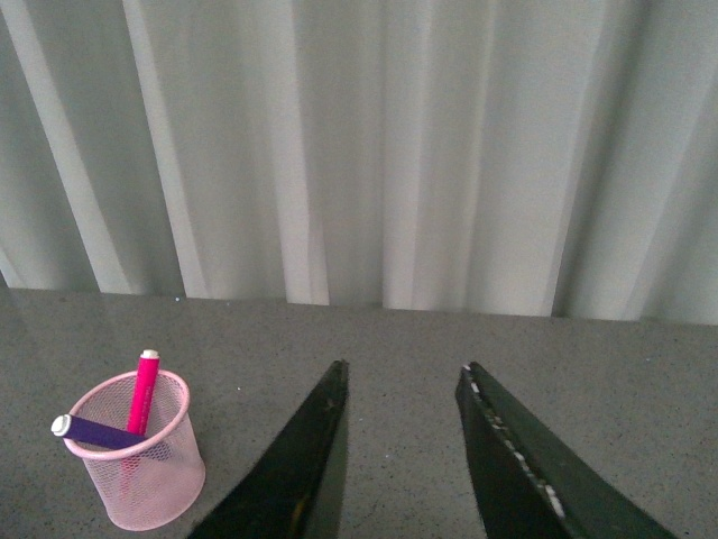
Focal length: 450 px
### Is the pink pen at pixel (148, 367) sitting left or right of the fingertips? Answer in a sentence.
To reach the pink pen at pixel (148, 367), the hand has to go left.

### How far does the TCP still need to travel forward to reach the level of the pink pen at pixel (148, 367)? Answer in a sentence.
The gripper's remaining advance to be level with the pink pen at pixel (148, 367) is 0.188 metres.

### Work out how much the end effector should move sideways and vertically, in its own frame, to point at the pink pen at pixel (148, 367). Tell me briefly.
Move 0.173 metres left and 0.167 metres down.

